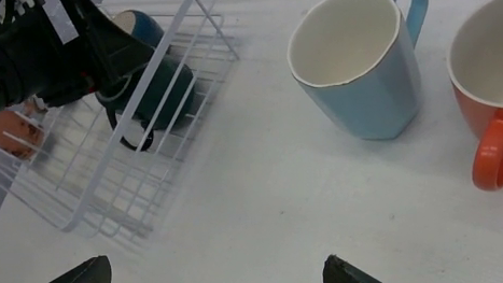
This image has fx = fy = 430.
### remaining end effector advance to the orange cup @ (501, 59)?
17.1 cm

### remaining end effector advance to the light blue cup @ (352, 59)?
22.1 cm

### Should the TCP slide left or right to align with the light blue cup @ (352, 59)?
Right

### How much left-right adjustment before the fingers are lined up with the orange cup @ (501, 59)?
18.9 cm to the right

